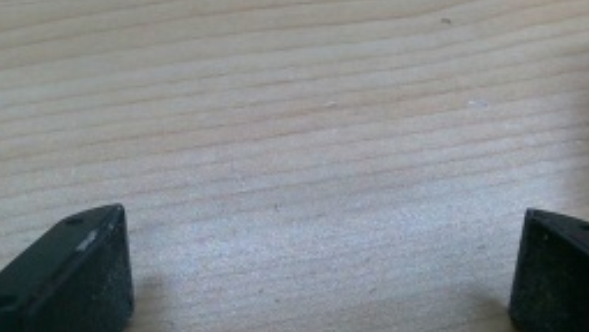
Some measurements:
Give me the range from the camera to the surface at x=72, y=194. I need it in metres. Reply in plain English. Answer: The estimated depth of the surface at x=72, y=194 from the camera is 0.112 meters.
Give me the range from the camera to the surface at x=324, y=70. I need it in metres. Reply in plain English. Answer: The estimated depth of the surface at x=324, y=70 from the camera is 0.136 meters.
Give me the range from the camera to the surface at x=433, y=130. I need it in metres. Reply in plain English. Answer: The estimated depth of the surface at x=433, y=130 from the camera is 0.126 meters.
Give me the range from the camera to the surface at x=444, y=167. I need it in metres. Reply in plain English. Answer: The estimated depth of the surface at x=444, y=167 from the camera is 0.120 meters.
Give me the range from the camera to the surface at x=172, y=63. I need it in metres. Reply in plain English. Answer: The estimated depth of the surface at x=172, y=63 from the camera is 0.135 meters.
